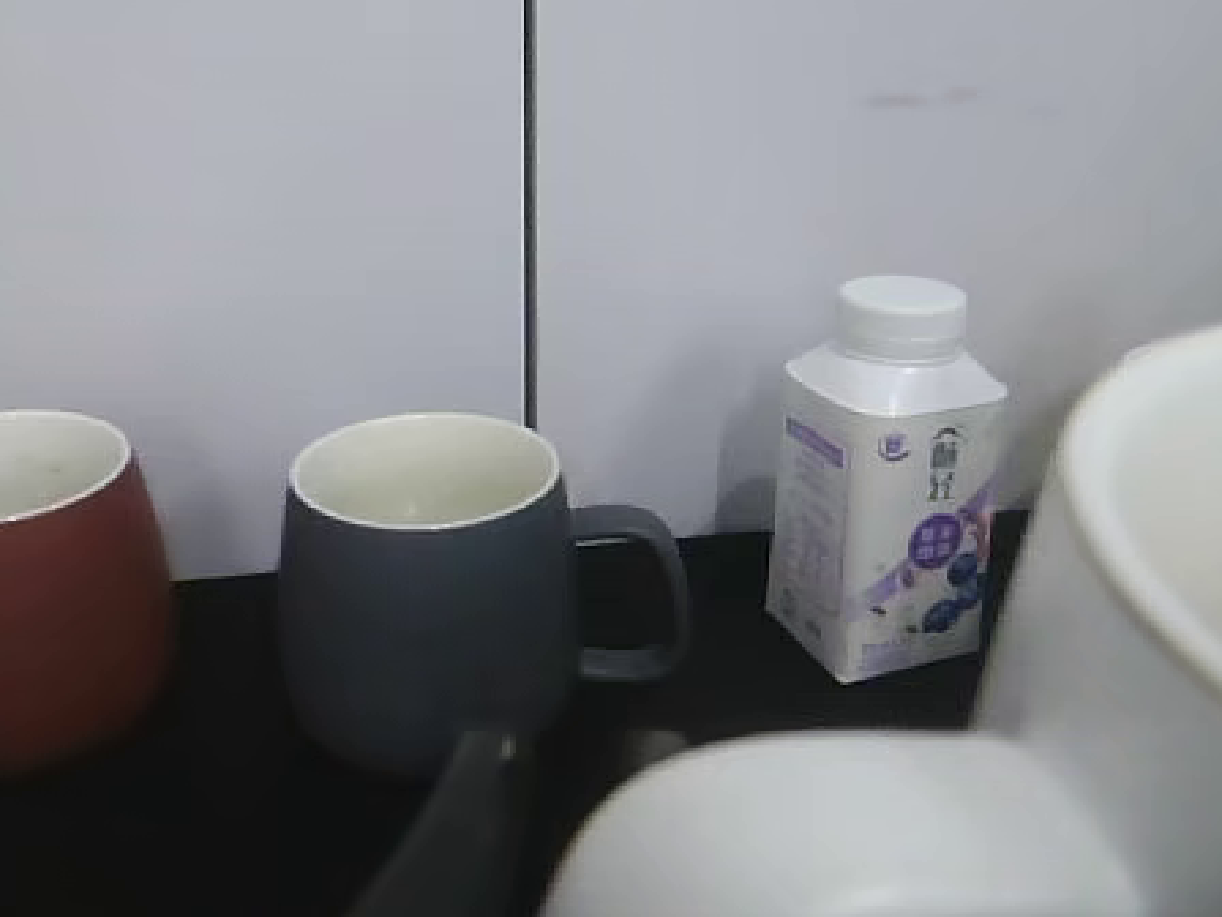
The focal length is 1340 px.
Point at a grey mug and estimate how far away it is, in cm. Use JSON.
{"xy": [426, 637], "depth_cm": 36.6}
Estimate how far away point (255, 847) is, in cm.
35.9
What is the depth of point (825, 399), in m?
0.42
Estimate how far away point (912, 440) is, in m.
0.41
